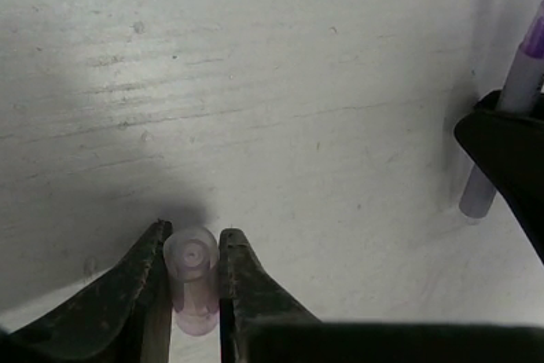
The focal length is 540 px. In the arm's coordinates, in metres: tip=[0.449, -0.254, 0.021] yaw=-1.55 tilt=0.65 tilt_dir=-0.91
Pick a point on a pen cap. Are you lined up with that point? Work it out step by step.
Pen cap: at (190, 249)
Where the gripper would land if lowered straight down: (186, 226)
Error right in the picture ≈ -0.012 m
Error up in the picture ≈ 0.013 m (measured in the arm's xy plane; from this camera angle, the point appears below the landing spot)
Picture right, in the arm's axes = (cos(yaw), sin(yaw)) = (cos(-1.55), sin(-1.55)) = (0.021, -1.000)
Picture up, in the arm's axes = (-sin(yaw), cos(yaw)) = (1.000, 0.021)
Move = error right · picture right + error up · picture up = -0.012 · (0.021, -1.000) + 0.013 · (1.000, 0.021) = (0.013, 0.012) m
Target = tip + move = (0.449, -0.254) + (0.013, 0.012) = (0.462, -0.242) m
Length of the move = √(0.013² + 0.012²) = 0.018 m
Lined up (within 0.02 m)? 0.018 < 0.02, so yes
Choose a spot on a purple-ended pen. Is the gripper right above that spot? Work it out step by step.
Purple-ended pen: at (535, 57)
Where the gripper would land if lowered straight down: (186, 226)
Error right in the picture ≈ 0.110 m
Error up in the picture ≈ 0.039 m
Picture right, in the arm's axes = (cos(yaw), sin(yaw)) = (cos(-1.55), sin(-1.55)) = (0.021, -1.000)
Picture up, in the arm's axes = (-sin(yaw), cos(yaw)) = (1.000, 0.021)
Move = error right · picture right + error up · picture up = 0.110 · (0.021, -1.000) + 0.039 · (1.000, 0.021) = (0.041, -0.109) m
Target = tip + move = (0.449, -0.254) + (0.041, -0.109) = (0.490, -0.363) m
Length of the move = √(0.041² + (-0.109)²) = 0.116 m
Lined up (within 0.02 m)? 0.116 ≥ 0.02, so no
